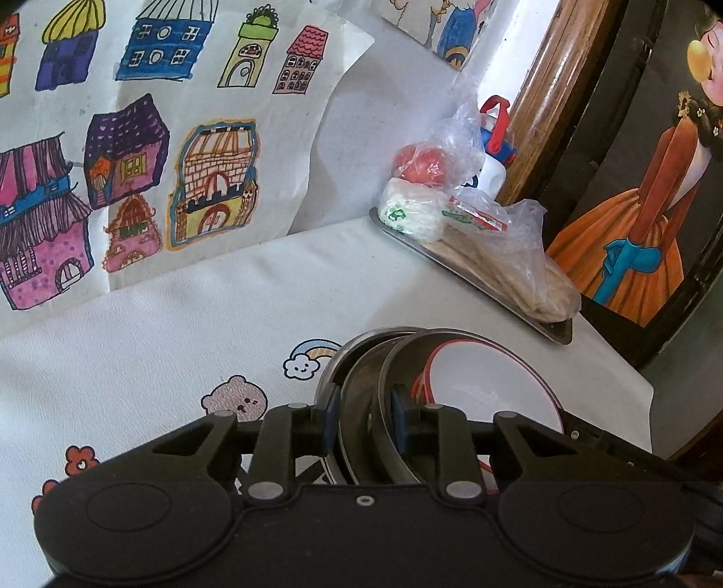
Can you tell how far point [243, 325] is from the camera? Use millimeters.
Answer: 228
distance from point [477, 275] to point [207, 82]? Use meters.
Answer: 0.337
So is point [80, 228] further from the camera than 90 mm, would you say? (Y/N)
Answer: Y
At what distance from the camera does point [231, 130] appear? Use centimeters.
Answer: 20.9
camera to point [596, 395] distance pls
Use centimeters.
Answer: 32.0
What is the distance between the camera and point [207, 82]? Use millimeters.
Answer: 165
